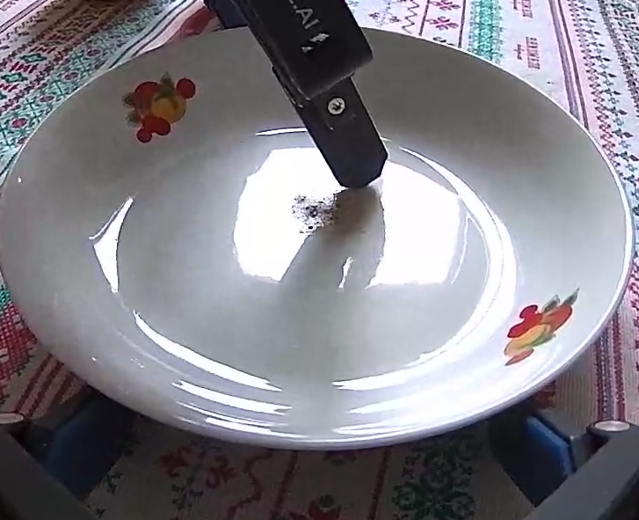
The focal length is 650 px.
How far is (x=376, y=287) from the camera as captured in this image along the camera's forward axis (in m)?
0.172

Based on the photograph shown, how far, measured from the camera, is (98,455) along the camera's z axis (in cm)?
11.2

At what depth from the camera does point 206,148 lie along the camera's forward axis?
0.205 meters

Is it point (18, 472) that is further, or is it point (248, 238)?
point (248, 238)

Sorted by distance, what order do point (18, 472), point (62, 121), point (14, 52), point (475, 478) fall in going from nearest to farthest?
point (18, 472)
point (475, 478)
point (62, 121)
point (14, 52)

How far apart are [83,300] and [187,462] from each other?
0.151ft

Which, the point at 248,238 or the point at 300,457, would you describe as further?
the point at 248,238

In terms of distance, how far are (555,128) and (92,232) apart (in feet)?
0.445

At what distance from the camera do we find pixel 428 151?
202 millimetres

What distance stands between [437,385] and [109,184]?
0.108 meters

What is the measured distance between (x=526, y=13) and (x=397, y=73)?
0.202 m

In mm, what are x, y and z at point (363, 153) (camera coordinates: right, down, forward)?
(12, -29, 175)

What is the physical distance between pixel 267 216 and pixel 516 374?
8.7 cm

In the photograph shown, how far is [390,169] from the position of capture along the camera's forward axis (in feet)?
0.651

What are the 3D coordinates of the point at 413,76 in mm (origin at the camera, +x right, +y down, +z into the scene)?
(30, -59, 204)

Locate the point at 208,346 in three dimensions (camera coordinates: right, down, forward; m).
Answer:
(-0.027, 0.021, 0.159)

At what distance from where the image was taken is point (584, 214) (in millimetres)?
164

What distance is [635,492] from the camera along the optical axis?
75 mm

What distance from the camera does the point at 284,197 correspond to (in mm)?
192

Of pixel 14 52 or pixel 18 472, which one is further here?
pixel 14 52

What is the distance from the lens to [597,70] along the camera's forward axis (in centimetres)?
30.6

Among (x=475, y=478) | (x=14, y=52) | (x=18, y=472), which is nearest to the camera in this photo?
(x=18, y=472)
